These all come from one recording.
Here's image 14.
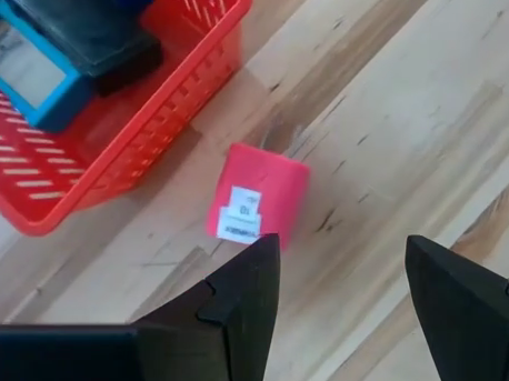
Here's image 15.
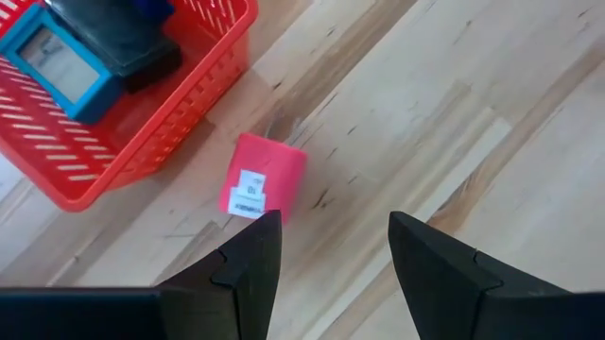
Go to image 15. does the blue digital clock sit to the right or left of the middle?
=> left
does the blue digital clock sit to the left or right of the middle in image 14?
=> left
